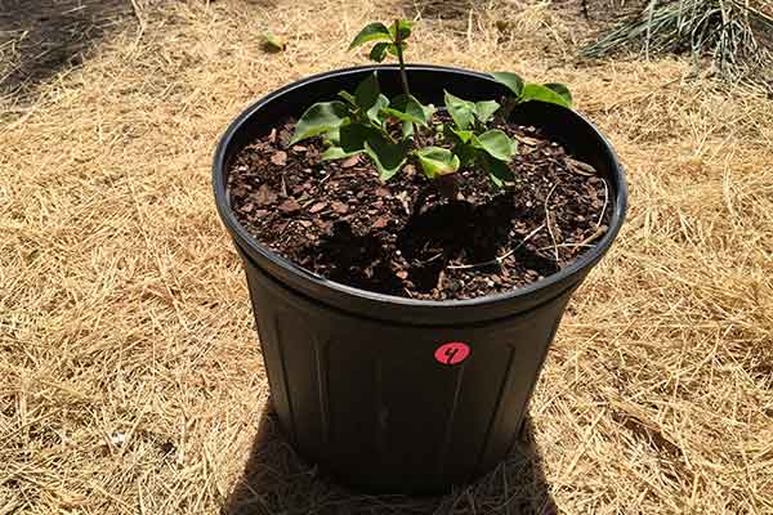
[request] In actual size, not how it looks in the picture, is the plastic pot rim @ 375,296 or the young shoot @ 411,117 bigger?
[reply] plastic pot rim
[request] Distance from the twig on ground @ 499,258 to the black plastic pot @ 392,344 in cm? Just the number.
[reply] 9.3
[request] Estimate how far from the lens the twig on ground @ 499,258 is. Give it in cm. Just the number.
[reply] 64.3
